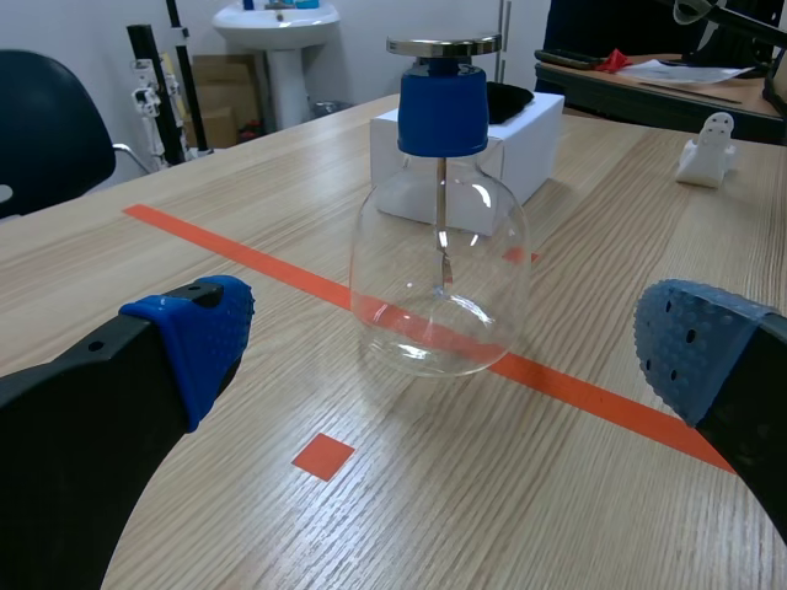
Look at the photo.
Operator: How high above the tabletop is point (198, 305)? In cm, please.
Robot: 12.1 cm
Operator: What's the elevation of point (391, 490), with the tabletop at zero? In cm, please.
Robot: 0.0 cm
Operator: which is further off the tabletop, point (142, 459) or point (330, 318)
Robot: point (142, 459)
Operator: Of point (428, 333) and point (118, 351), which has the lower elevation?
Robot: point (428, 333)
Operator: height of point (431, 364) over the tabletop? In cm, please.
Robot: 1.5 cm
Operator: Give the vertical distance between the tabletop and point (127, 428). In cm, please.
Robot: 11.3 cm
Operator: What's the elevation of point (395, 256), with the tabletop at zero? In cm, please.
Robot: 6.7 cm
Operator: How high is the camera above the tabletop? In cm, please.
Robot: 17.3 cm
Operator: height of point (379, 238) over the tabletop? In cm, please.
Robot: 7.2 cm
